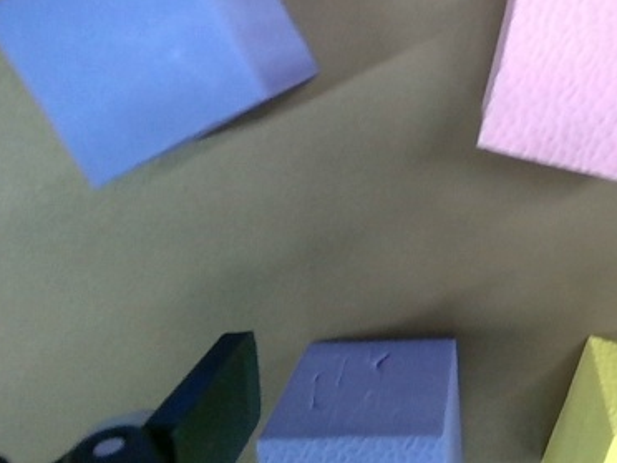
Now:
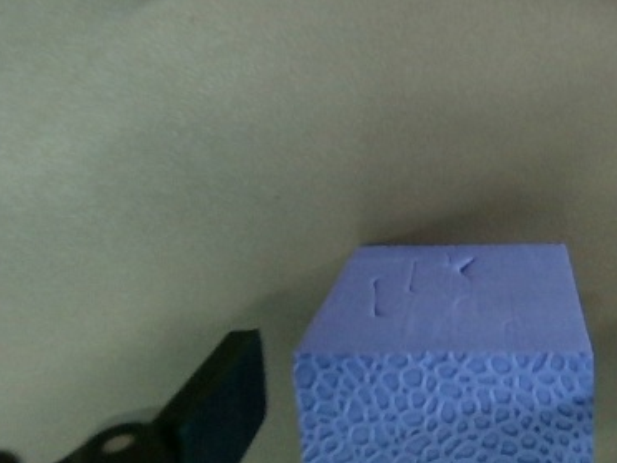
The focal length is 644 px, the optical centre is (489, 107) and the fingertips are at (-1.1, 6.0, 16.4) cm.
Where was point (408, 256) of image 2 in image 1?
[343, 353]
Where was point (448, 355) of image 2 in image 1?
[353, 439]
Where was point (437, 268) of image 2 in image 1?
[360, 364]
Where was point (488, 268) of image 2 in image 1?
[396, 362]
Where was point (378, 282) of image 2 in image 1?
[319, 378]
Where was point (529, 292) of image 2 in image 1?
[417, 385]
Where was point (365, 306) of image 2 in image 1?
[307, 399]
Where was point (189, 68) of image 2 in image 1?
[186, 224]
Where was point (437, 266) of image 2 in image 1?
[361, 362]
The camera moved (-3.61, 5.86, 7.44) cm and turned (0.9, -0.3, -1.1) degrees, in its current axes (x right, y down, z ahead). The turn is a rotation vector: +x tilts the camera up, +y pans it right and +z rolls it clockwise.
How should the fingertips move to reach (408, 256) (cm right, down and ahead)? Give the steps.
Same point in image 1: (343, 353)
Lens distortion: small
Corrected for the turn = (343, 353) rotated by (-0.9, 0.3, 1.1) degrees = (341, 362)
Shift in y = 362 - 256 = 106 px
Pixels from centre = 362 - 107 = 255 px
Depth = (focal length · move down - pixels from centre · move ahead) / shift = (644 · 5.86 - 255 · 7.44) / 106 = (3773.84 - 1897.2) / 106 = 1876.64 / 106 = 17.7 cm
Right of the camera = (x - centre x) · depth / focal length = (408 - 489) · 17.7 / 644 = -2.2 cm
Down from the camera = (y - centre y) · depth / focal length = (256 - 107) · 17.7 / 644 = 4.1 cm
Offset = (right, down, depth) - fingertips = (-2.2, 4.1, 17.7) - (-1.1, 6.0, 16.4) = (-1.1, -1.9, 1.3) cm
Between the fingers? maybe
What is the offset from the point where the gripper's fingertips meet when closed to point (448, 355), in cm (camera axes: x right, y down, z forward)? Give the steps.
Same point in image 1: (353, 439)
Lens distortion: small
Corrected for the turn = (353, 439) rotated by (-0.9, 0.3, 1.1) degrees = (349, 449)
Shift in x = 349 - 448 = -99 px
Pixels from centre = 349 - 489 = -140 px
Depth = (focal length · move right - pixels from centre · move ahead) / shift = (644 · (-3.61) - (-140) · 7.44) / (-99) = (-2324.84 - (-1041.6)) / (-99) = -1283.24 / (-99) = 13.0 cm
Right of the camera = (x - centre x) · depth / focal length = (448 - 489) · 13.0 / 644 = -0.8 cm
Down from the camera = (y - centre y) · depth / focal length = (355 - 107) · 13.0 / 644 = 5.0 cm
Offset = (right, down, depth) - fingertips = (-0.8, 5.0, 13.0) - (-1.1, 6.0, 16.4) = (0.3, -1.0, -3.4) cm
Between the fingers? maybe
